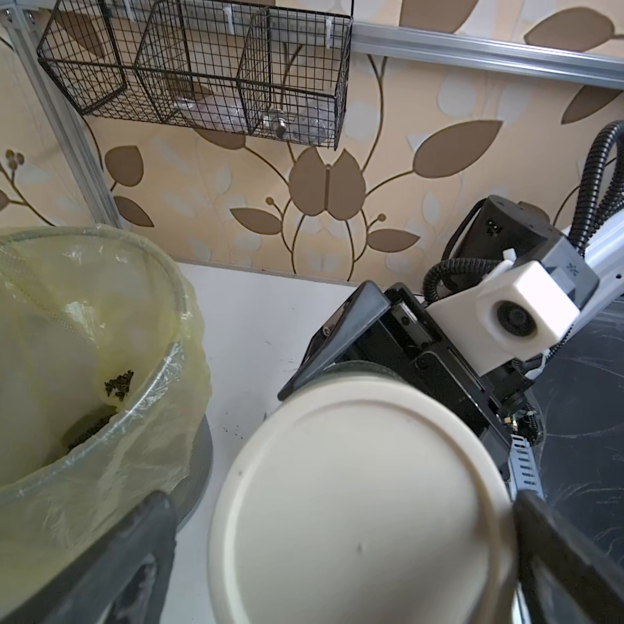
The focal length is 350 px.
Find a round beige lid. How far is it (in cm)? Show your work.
Position in the image: (362, 525)
Edge pixels: (218, 499), (508, 499)
Span in the image = 508 - 218 = 290 px
Physical span ≈ 7.4 cm
Distance = focal length × physical span / span in the image = 350 × 7.4 / 290 = 8.9 cm
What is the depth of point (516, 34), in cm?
48.4
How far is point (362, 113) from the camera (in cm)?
57.9
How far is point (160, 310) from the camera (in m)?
0.375
